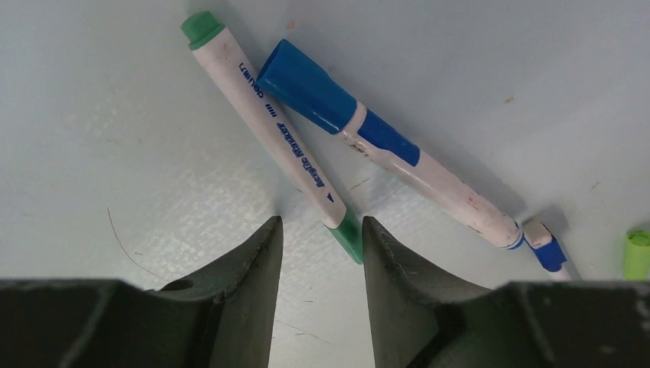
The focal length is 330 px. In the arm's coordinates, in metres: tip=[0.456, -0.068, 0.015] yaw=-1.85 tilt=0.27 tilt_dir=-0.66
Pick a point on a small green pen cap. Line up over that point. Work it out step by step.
Small green pen cap: pixel (635, 241)
Spot straight below the gripper: (320, 216)
Offset right in the image: about 0.172 m
Offset up in the image: about -0.029 m
Image right, in the arm's axes = (cos(yaw), sin(yaw)) = (cos(-1.85), sin(-1.85)) = (-0.276, -0.961)
Image up, in the arm's axes = (-sin(yaw), cos(yaw)) = (0.961, -0.276)
Move = offset right * image right + offset up * image up = 0.172 * (-0.276, -0.961) + (-0.029) * (0.961, -0.276) = (-0.075, -0.157) m
New position = tip + move = (0.456, -0.068) + (-0.075, -0.157) = (0.381, -0.225) m
Length of the move = sqrt((-0.075)^2 + (-0.157)^2) = 0.174 m
Already lined up (within 0.02 m)? 0.174 >= 0.02, so no
